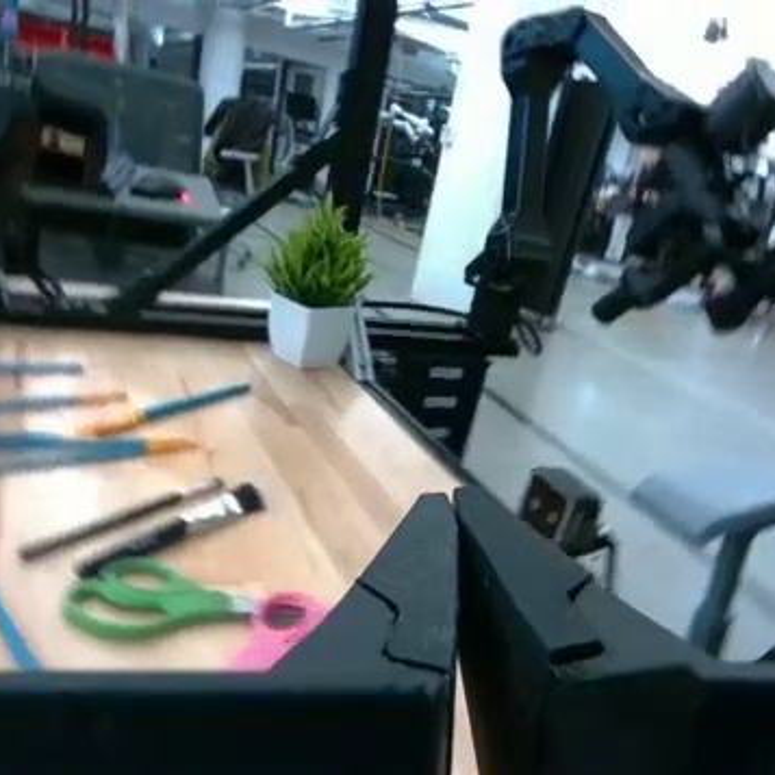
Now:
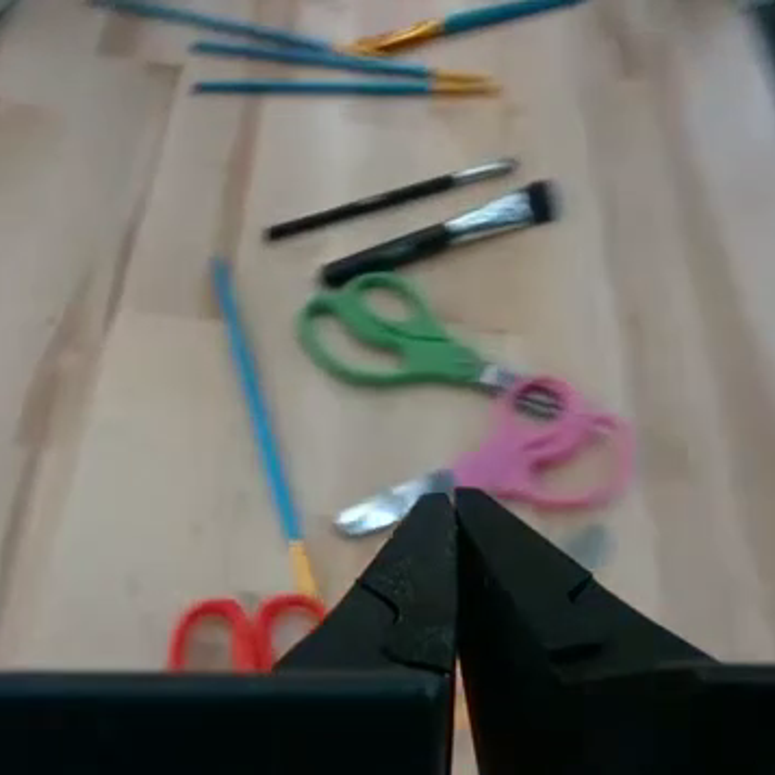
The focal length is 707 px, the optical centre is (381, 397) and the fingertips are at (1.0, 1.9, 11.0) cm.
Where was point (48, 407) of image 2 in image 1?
out of view
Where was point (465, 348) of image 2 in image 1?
[215, 591]
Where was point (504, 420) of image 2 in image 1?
[260, 631]
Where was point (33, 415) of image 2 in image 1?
out of view
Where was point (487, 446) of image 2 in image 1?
[250, 646]
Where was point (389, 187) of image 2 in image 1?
[127, 506]
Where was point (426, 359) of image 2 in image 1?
[185, 605]
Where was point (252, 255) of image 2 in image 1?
[11, 574]
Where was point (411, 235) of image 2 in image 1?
[153, 529]
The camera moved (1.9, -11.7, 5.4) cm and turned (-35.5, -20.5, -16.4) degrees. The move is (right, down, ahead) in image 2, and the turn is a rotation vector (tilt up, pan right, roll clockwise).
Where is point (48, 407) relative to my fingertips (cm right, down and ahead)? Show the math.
In image 1: out of view, so can't triangulate
Depth by eye ~ 26.2 cm
Right of the camera = (x - centre x) * depth / focal length = (48 - 381) * 26.2 / 707 = -12.3 cm
Down from the camera = (y - centre y) * depth / focal length = (407 - 397) * 26.2 / 707 = 0.4 cm
Offset = (right, down, depth) - fingertips = (-12.3, 0.4, 26.2) - (1.0, 1.9, 11.0) = (-13.3, -1.5, 15.2) cm
Between the fingers? no
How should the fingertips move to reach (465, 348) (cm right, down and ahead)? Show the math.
In image 1: (215, 591)
Lens distortion: small
Without the rotation = (215, 591) rotated by (35.5, 20.5, 16.4) degrees = (492, 120)
Disparity in y = 120 - 348 = -228 px
Pixels from centre = 120 - 397 = -277 px
Depth = (focal length * move down - pixels from centre * move ahead) / disparity = (707 * (-11.7) - (-277) * 5.4) / (-228) = (-8271.9 - (-1495.8)) / (-228) = -6776.1 / (-228) = 29.7 cm
Right of the camera = (x - centre x) * depth / focal length = (465 - 381) * 29.7 / 707 = 3.5 cm
Down from the camera = (y - centre y) * depth / focal length = (348 - 397) * 29.7 / 707 = -2.1 cm
Offset = (right, down, depth) - fingertips = (3.5, -2.1, 29.7) - (1.0, 1.9, 11.0) = (2.5, -4.0, 18.7) cm
Between the fingers? no
